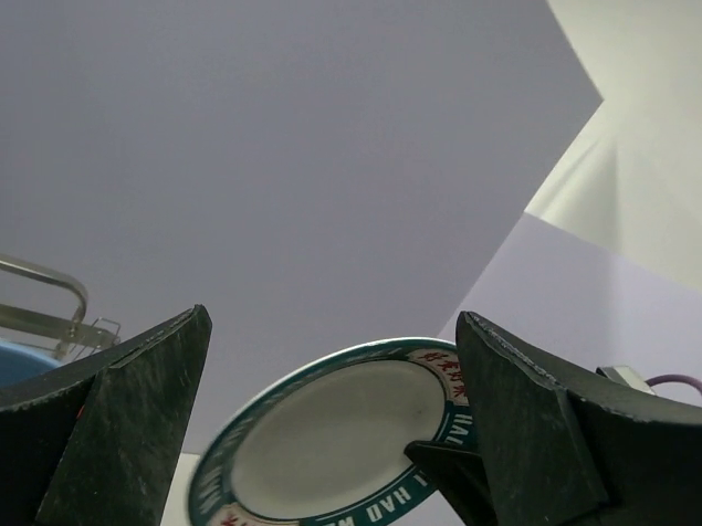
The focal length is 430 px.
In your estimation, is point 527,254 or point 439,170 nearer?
point 439,170

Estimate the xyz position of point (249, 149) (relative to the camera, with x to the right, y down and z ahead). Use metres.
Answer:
(-0.169, -0.189, 0.721)

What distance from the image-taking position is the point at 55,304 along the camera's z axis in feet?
2.226

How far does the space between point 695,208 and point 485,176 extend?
49.1 centimetres

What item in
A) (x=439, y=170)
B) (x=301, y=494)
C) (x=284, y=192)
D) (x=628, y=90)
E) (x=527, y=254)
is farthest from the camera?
(x=628, y=90)

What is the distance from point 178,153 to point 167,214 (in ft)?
0.340

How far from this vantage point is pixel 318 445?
274 millimetres

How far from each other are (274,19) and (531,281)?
2.616 ft

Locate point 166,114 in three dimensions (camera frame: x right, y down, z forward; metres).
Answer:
(-0.275, -0.221, 0.640)

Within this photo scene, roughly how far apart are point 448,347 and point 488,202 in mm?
888

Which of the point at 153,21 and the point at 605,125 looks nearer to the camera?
the point at 153,21

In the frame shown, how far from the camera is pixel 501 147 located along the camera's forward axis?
99.6 centimetres

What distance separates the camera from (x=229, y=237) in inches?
30.35

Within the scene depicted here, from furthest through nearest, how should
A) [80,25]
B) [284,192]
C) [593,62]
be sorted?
[593,62]
[284,192]
[80,25]

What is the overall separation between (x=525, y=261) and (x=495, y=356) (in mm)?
1052

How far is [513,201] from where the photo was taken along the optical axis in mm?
1095

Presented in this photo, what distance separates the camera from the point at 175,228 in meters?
0.720

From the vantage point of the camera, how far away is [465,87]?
87.7cm

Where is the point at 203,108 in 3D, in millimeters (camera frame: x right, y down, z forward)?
(-225, -236, 660)

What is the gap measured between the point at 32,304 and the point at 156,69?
15.93 inches

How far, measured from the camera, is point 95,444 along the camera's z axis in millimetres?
84

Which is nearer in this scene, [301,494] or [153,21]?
[301,494]

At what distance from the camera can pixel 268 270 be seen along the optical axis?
83.9 cm
